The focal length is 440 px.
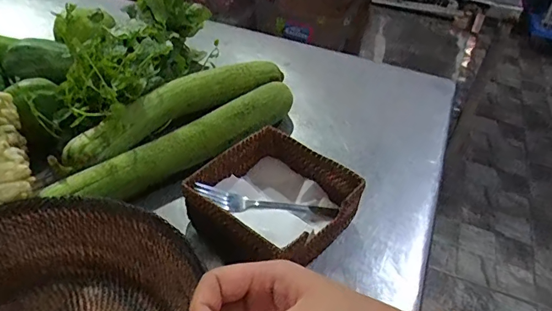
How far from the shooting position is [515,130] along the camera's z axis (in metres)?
2.263

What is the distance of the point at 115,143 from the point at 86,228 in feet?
0.458

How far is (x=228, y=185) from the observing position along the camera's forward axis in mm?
546

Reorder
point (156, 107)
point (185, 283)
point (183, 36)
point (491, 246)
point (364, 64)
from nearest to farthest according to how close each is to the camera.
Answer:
point (185, 283), point (156, 107), point (183, 36), point (364, 64), point (491, 246)

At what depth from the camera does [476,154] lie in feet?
7.210

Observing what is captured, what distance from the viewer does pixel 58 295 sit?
0.429 m

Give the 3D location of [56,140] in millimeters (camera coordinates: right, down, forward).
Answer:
(-290, -20, 580)

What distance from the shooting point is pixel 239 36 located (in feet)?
2.986

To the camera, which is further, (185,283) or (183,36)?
(183,36)

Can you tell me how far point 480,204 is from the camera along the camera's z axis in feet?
6.280

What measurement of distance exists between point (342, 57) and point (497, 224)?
4.394 feet

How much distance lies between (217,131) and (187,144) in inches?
1.88

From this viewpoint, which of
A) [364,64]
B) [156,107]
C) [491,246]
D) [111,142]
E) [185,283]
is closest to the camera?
[185,283]

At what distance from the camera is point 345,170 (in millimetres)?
526

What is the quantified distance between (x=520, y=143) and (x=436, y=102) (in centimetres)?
174.5

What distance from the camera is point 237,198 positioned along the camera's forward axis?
527 mm

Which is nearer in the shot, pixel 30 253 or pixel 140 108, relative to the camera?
pixel 30 253

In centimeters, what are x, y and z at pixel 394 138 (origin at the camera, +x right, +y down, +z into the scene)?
(19.3, -2.7, 71.3)

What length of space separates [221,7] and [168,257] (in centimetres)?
152.0

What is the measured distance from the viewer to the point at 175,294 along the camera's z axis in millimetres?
427

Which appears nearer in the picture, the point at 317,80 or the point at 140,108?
the point at 140,108

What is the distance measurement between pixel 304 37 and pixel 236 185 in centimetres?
136.9

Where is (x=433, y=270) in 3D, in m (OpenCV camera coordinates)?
(0.571, 0.416, 1.588)
